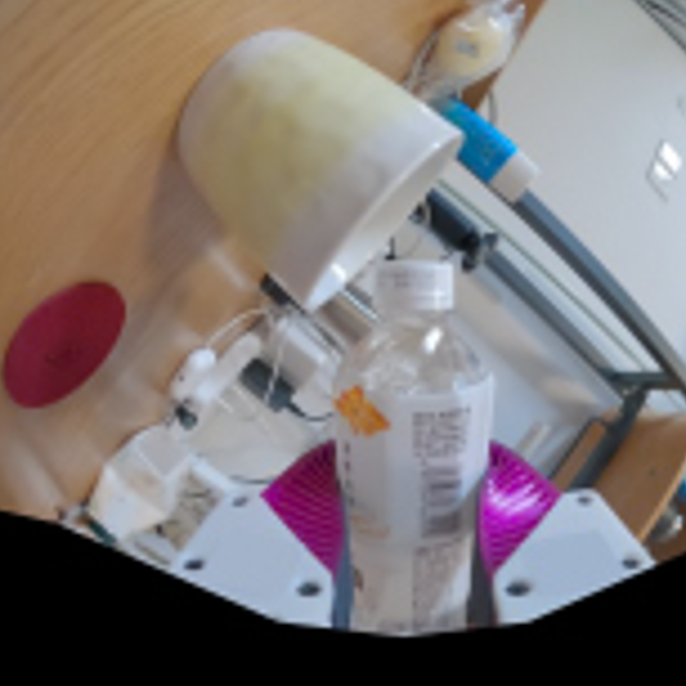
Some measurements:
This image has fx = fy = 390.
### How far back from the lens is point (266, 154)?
10.5 cm

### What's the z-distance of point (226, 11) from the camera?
8.6 cm

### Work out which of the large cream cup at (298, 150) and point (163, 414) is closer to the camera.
The large cream cup at (298, 150)

